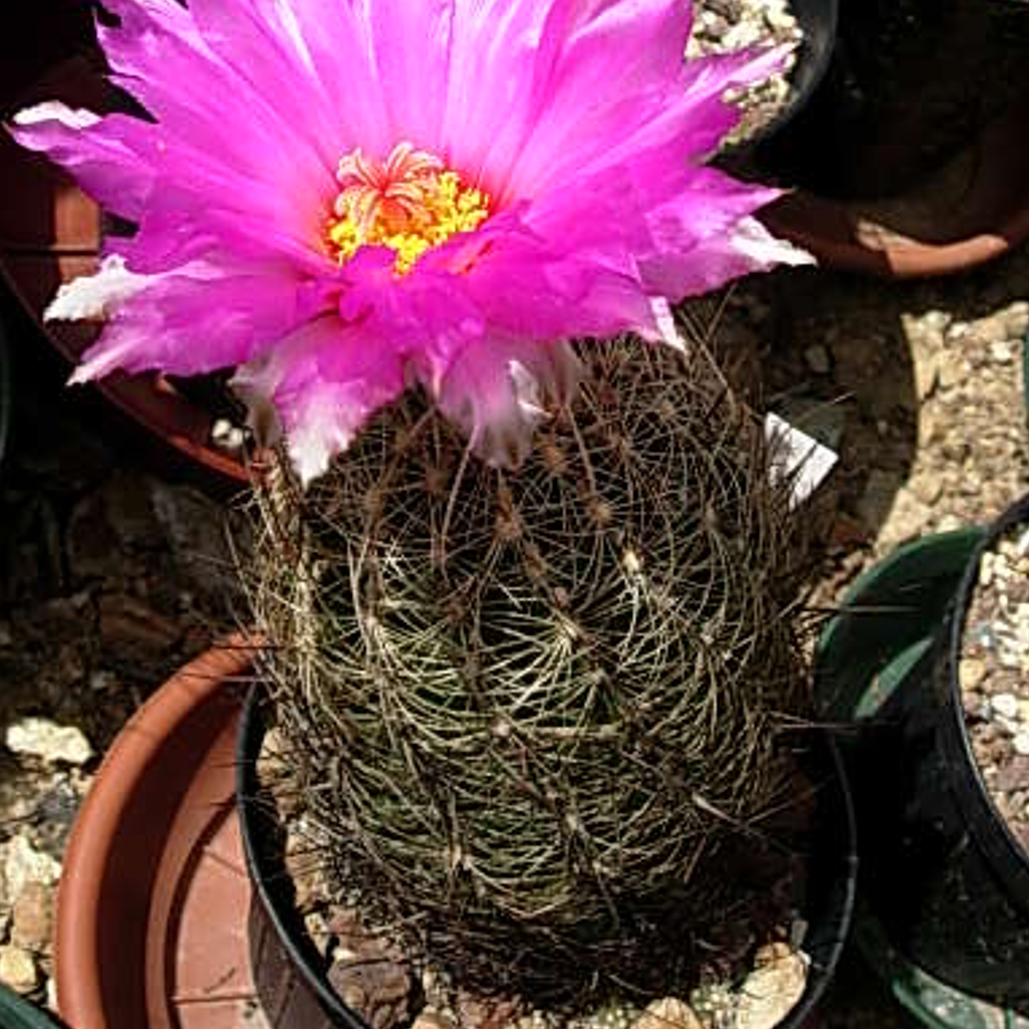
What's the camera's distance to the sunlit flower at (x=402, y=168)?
Approx. 49.5 centimeters
